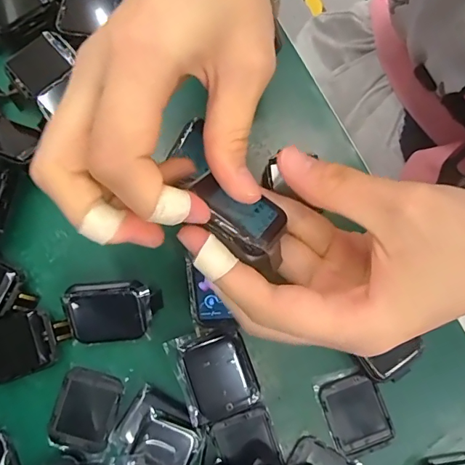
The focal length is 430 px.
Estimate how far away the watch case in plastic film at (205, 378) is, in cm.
23.6
